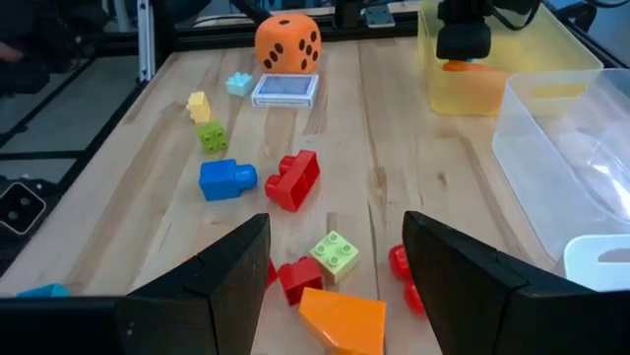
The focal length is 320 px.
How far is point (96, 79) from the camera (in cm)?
281.7
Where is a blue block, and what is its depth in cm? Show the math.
Position in the image: (226, 178)
Opposite edges: (199, 183), (257, 174)
Span in pixels = √((257 − 199)² + (183 − 174)²) = 59 px
True span ≈ 6.2 cm
Distance from the camera = focal length × true span / span in pixels = 320 × 6.2 / 59 = 33.6 cm
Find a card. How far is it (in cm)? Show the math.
Position in the image: (285, 90)
Opposite edges: (253, 91), (316, 91)
Span in pixels = 316 − 253 = 63 px
True span ≈ 9.6 cm
Distance from the camera = focal length × true span / span in pixels = 320 × 9.6 / 63 = 48.8 cm
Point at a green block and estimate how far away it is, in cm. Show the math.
Position in the image: (334, 249)
Opposite edges: (321, 239), (349, 269)
Span in pixels = √((349 − 321)² + (269 − 239)²) = 41 px
True span ≈ 3.6 cm
Distance from the camera = focal length × true span / span in pixels = 320 × 3.6 / 41 = 28.1 cm
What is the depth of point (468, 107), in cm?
41.6
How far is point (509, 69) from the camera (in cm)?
49.5
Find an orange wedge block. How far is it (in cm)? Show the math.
Position in the image: (343, 320)
Opposite edges: (304, 320), (385, 324)
Span in pixels = √((385 − 304)² + (324 − 320)²) = 81 px
True span ≈ 5.8 cm
Distance from the camera = focal length × true span / span in pixels = 320 × 5.8 / 81 = 22.9 cm
